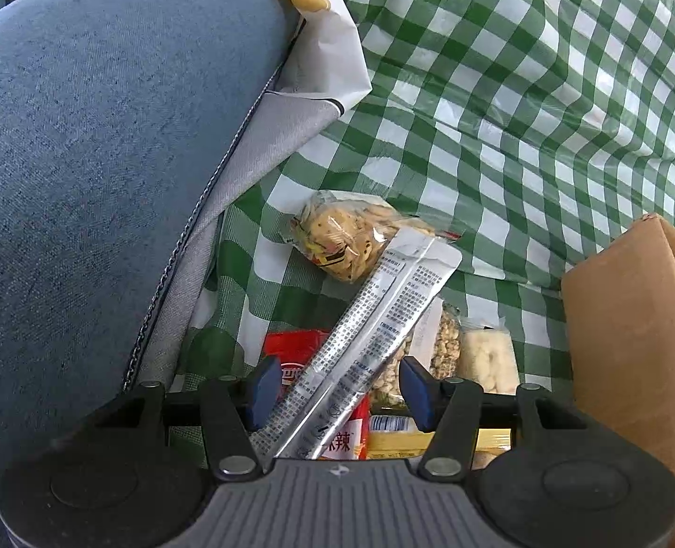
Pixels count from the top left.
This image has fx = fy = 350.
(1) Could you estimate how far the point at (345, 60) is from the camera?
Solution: The distance between the lens and the point at (345, 60) is 0.253 meters.
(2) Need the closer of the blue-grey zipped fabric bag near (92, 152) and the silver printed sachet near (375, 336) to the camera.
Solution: Out of the blue-grey zipped fabric bag near (92, 152) and the silver printed sachet near (375, 336), closest to the camera is the blue-grey zipped fabric bag.
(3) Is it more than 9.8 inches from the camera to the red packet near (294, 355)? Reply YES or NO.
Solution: NO
